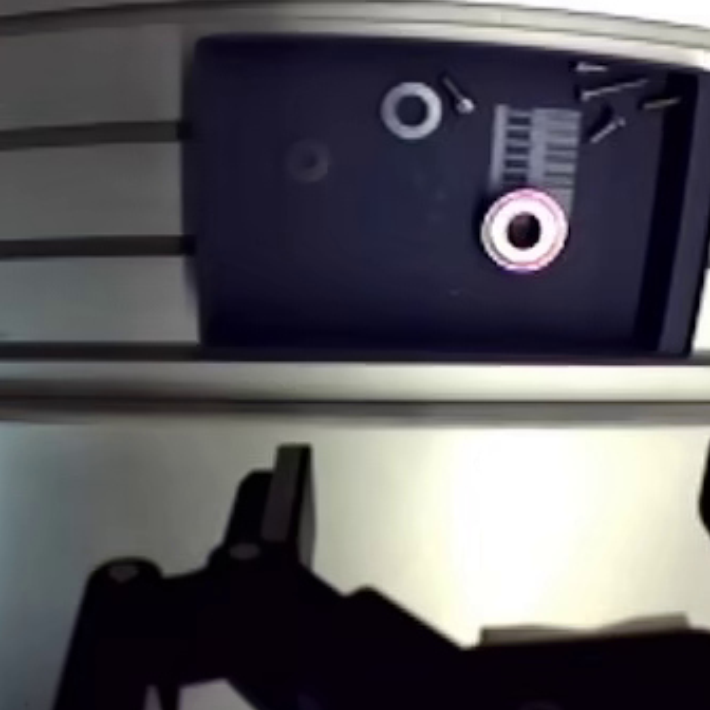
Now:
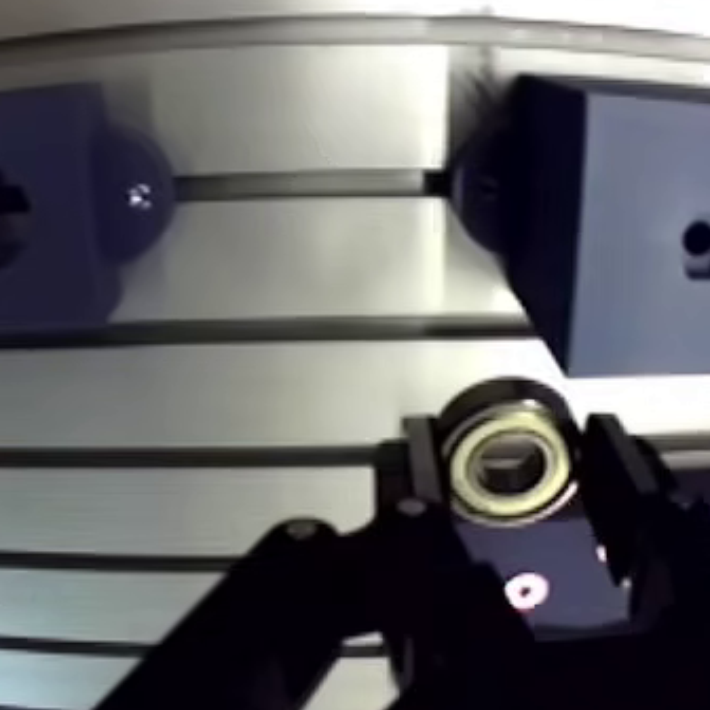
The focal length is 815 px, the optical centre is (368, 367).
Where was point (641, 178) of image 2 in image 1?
out of view
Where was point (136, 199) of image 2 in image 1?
out of view
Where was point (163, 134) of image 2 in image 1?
out of view
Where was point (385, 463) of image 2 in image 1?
on the gripper
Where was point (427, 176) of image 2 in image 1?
out of view
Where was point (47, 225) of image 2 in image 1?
out of view
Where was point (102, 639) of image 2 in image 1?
out of view
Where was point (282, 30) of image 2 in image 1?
out of view
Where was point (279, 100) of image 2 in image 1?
out of view
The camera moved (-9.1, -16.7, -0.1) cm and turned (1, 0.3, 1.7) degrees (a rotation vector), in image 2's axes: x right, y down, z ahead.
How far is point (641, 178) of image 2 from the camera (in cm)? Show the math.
In image 1: out of view, so can't triangulate
Depth by eye ≈ 19.0 cm
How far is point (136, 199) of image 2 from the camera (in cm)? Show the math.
In image 1: out of view, so can't triangulate
Depth by eye ≈ 24.7 cm
